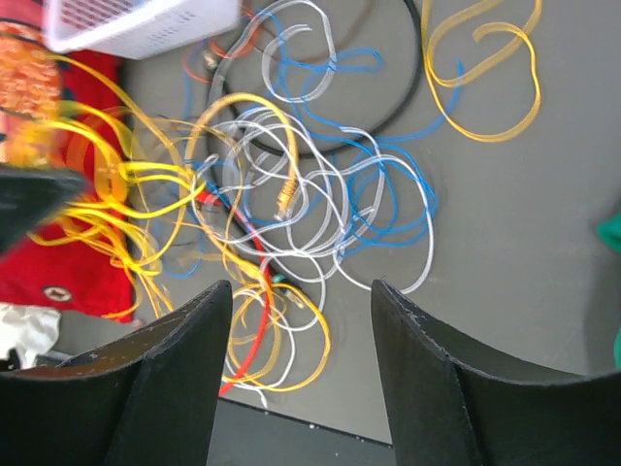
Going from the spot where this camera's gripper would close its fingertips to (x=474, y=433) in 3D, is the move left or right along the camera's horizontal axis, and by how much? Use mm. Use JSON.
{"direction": "right", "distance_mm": 30}

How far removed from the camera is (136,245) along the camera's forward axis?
509 mm

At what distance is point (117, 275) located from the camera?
0.50m

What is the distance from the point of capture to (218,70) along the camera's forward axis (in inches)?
18.22

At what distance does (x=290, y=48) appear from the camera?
41.8 centimetres

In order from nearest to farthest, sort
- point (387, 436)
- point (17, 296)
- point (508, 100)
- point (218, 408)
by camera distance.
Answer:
point (508, 100) → point (387, 436) → point (218, 408) → point (17, 296)

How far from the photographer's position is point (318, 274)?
1.237 ft

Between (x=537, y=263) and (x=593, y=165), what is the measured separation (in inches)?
3.24

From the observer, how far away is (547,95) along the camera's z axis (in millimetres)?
297

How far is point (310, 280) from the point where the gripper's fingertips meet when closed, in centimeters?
23.3

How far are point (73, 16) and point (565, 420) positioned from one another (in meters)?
0.63

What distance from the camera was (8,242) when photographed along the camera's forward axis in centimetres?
24.4

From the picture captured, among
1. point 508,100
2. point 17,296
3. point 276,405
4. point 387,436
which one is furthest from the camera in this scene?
point 17,296

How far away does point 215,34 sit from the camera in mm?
466

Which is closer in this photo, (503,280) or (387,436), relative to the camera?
(503,280)

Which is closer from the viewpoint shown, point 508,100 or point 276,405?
point 508,100

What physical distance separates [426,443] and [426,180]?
0.28 metres

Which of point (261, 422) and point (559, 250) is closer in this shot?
point (559, 250)

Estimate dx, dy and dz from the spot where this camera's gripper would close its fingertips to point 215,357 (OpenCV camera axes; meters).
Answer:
(-0.026, 0.018, -0.029)

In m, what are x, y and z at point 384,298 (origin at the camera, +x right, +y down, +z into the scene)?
(0.024, 0.020, 0.123)

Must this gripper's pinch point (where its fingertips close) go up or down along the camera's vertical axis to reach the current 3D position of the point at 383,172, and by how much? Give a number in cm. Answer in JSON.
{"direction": "up", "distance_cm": 8.0}

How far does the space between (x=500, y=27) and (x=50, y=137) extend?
0.52 metres

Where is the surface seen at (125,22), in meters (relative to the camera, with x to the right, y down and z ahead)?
(-0.193, -0.223, 0.393)

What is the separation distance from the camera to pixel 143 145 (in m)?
0.52

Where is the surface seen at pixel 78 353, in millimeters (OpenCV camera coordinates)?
(-343, 174, 555)

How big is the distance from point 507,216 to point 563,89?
0.345ft

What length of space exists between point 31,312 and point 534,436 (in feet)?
2.35
